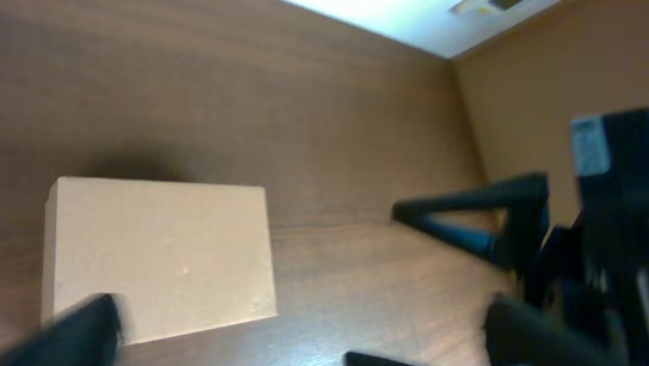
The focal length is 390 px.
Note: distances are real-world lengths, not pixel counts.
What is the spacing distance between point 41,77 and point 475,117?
943mm

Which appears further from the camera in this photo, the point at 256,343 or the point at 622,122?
the point at 256,343

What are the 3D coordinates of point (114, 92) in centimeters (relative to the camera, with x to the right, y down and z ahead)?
(-24.7, -10.6, 44.0)

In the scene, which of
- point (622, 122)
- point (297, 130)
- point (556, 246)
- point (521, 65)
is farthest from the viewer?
point (521, 65)

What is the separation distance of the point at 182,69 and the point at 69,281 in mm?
318

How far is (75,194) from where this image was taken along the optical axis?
301 millimetres

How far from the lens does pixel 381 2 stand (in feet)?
2.44

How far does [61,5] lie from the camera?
42.4cm

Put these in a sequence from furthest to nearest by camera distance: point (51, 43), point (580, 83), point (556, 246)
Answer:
point (580, 83) > point (51, 43) > point (556, 246)

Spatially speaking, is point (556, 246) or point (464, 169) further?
point (464, 169)

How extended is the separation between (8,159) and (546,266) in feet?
1.49

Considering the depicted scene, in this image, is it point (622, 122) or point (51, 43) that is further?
point (51, 43)

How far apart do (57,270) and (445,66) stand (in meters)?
0.98

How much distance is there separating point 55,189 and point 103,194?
0.115 ft

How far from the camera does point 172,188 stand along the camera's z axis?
354mm

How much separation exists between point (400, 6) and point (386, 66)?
12.2cm

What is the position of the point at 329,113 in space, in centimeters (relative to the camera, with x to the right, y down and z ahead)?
(0.8, -12.2, 67.8)

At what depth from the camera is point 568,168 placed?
2.902ft

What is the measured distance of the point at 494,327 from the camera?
7.7 cm

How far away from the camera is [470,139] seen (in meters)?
1.01

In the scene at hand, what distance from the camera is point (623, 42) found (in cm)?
81.0

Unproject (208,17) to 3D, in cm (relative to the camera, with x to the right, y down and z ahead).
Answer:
(-17.1, -24.4, 55.8)

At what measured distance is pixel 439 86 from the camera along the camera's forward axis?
973mm
